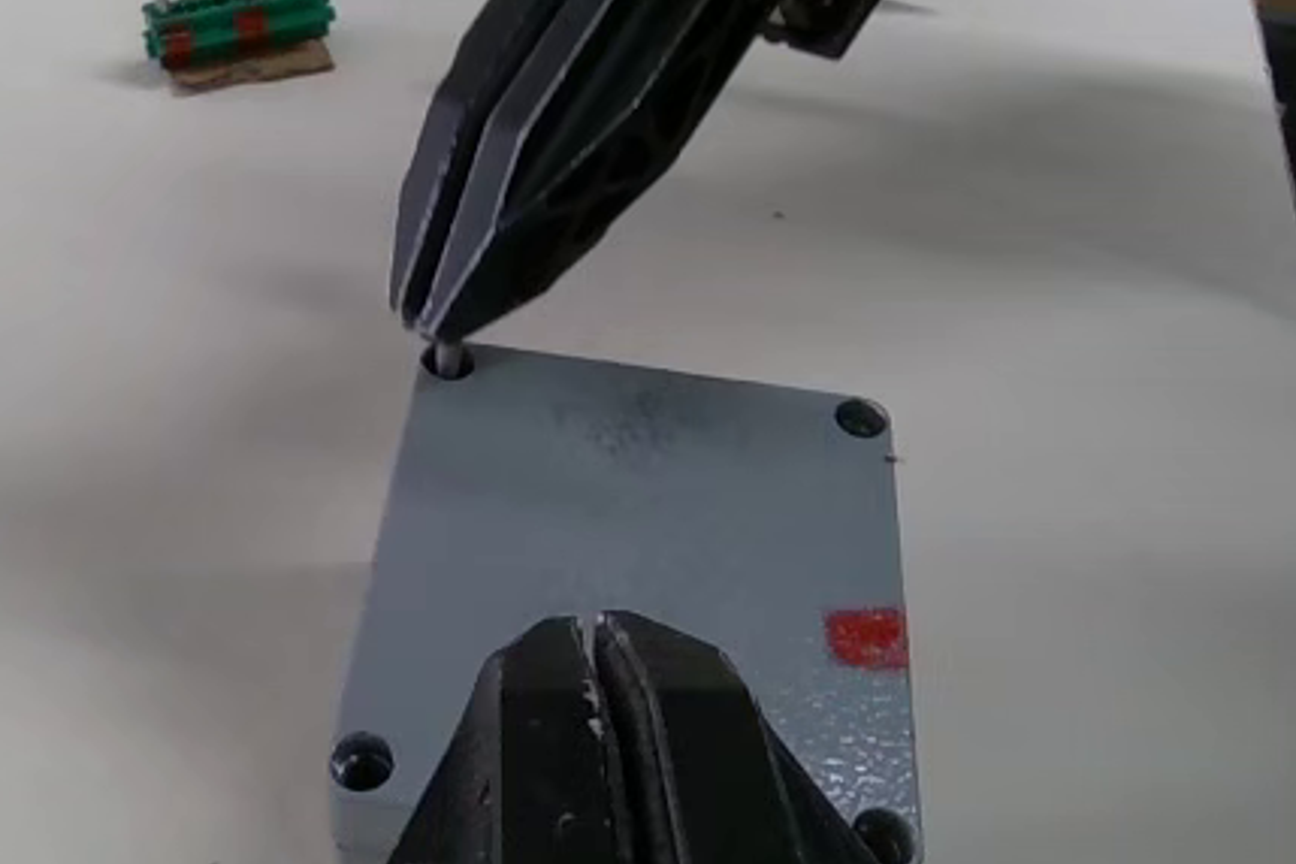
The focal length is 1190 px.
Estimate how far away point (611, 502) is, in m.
0.156
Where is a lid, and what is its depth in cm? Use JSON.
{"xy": [626, 521], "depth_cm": 15.5}
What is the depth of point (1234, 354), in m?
0.269
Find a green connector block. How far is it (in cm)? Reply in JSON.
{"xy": [234, 28], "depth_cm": 30.2}
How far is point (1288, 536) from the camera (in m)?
0.241
